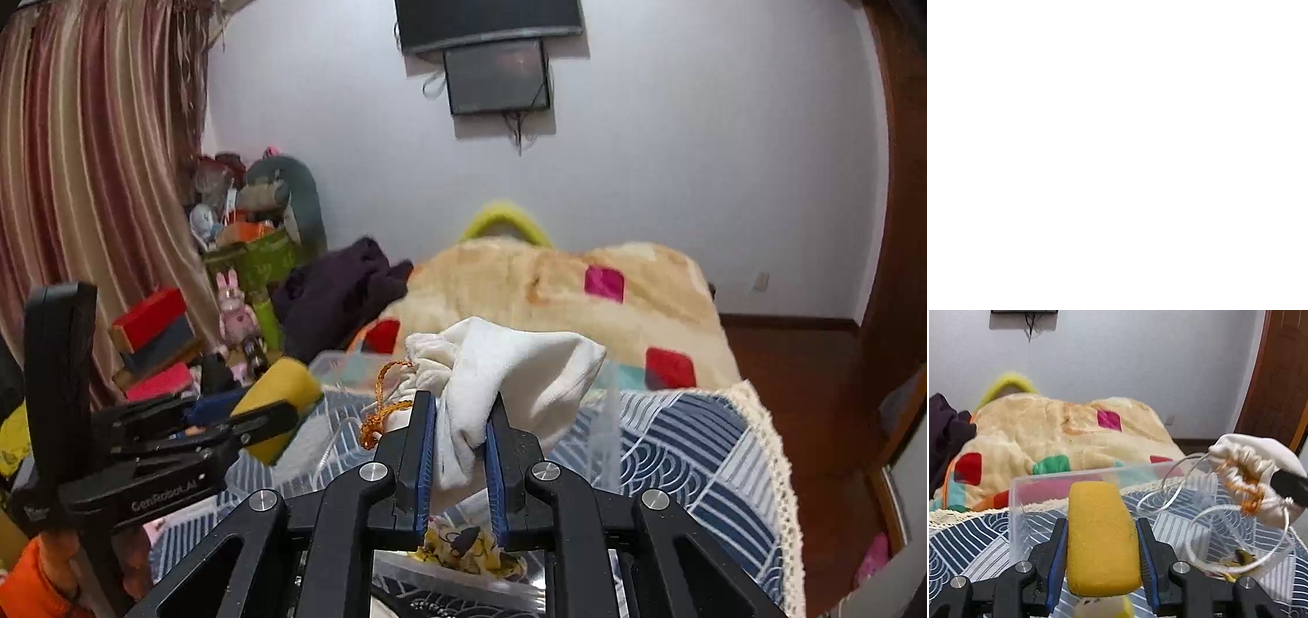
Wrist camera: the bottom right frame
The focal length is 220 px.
the yellow sponge at pixel column 1102, row 539 observed depth (m): 0.104
the bed at pixel column 950, row 561 range from camera (m): 0.180
3D dist the yellow sponge at pixel column 1102, row 539 to the cream blanket at pixel column 1063, row 429 (m): 0.577
camera range to the cream blanket at pixel column 1063, row 429 (m): 0.642
the yellow ball at pixel column 1103, row 615 camera distance (m): 0.138
depth difference (the surface at column 993, row 460 farther than the surface at column 934, row 564) (m): 0.327
